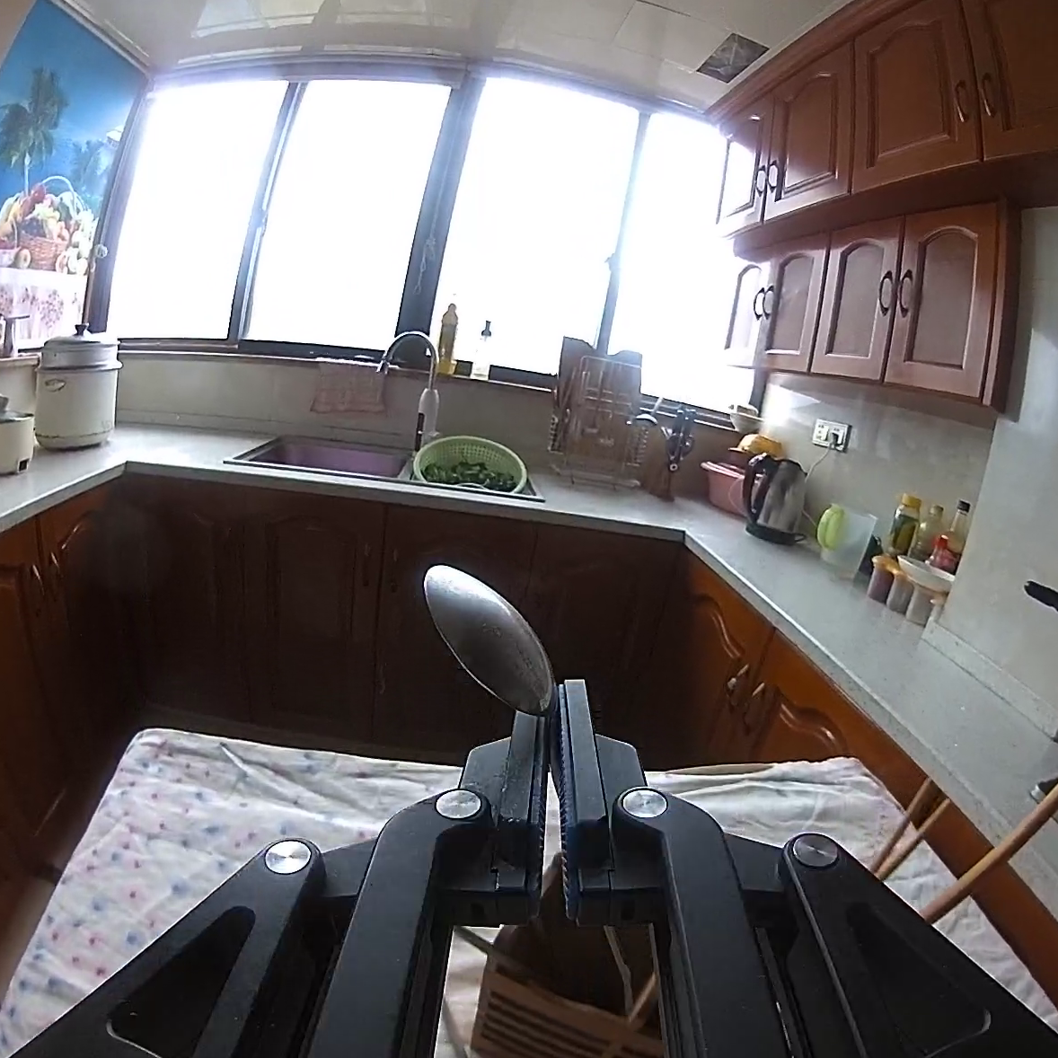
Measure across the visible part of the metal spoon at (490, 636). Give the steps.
Actual size ~ 1.4 cm
Opposite edges: (462, 665), (516, 611)
Apparent size = sqrt((516 - 462)**2 + (665 - 611)**2) = 76 px
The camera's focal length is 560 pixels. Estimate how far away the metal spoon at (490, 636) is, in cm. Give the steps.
Depth = focal length * actual size / apparent size = 560 * 1.4 / 76 = 10.3 cm
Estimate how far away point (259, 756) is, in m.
0.425
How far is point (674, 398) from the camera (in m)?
1.968
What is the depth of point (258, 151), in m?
1.436
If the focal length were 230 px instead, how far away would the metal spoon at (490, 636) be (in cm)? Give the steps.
Depth = focal length * actual size / apparent size = 230 * 1.4 / 76 = 4.2 cm
